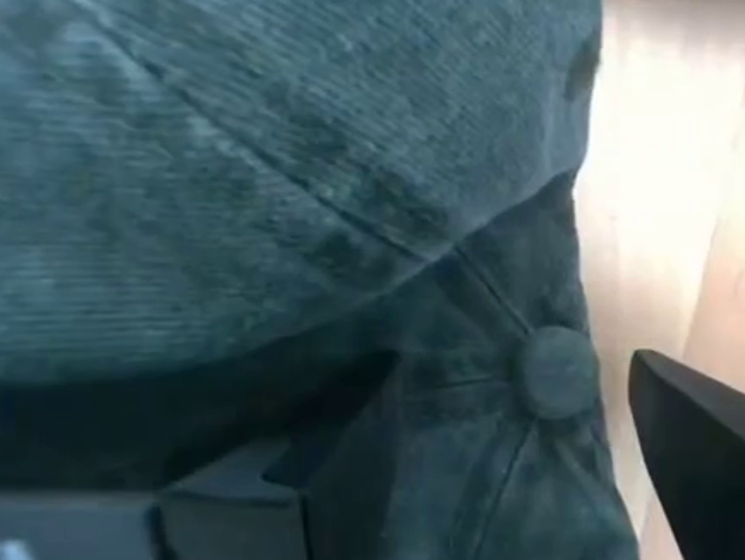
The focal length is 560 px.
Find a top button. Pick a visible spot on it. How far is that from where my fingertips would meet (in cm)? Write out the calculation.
Where the fingertips would meet: at (510, 383), depth ≈ 10.9 cm
Top button: at (560, 366), depth ≈ 11.1 cm
Ahead = object depth - fingertip depth = 11.1 - 10.9 = 0.2 cm
Right of the fingertips ≈ 1.0 cm
Down from the fingertips ≈ -0.3 cm
Straight-line distance = sqrt(ahead^2 + right^2 + down^2) = sqrt(0.2^2 + 1.0^2 + (-0.3)^2) = 1.1 cm
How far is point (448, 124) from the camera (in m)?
0.079
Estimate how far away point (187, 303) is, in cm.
7.5
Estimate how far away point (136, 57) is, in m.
0.067
